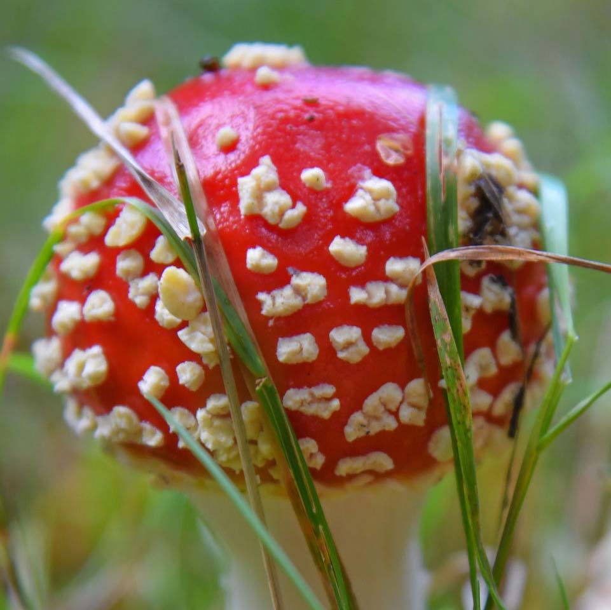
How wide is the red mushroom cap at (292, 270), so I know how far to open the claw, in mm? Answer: 60 millimetres
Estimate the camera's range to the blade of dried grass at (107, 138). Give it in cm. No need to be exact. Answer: 14 centimetres
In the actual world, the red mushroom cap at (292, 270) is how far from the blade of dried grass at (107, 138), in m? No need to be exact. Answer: 0.03 metres
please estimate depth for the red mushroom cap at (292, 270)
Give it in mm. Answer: 124 millimetres
